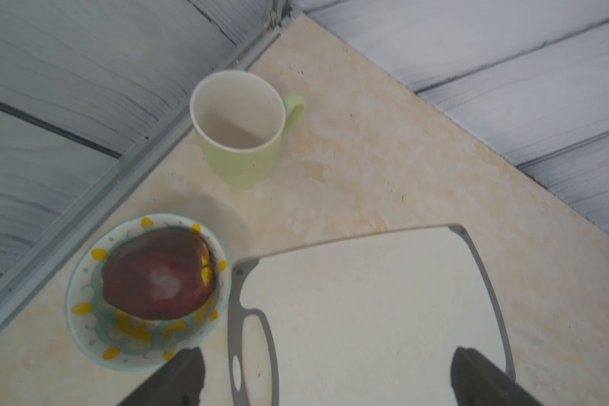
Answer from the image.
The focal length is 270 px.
Question: To back off from the mug, should the gripper head left or right in the camera's view?
Answer: Right.

Question: Would moving the gripper right in the camera's view bring it closer to the mug?
Answer: No.

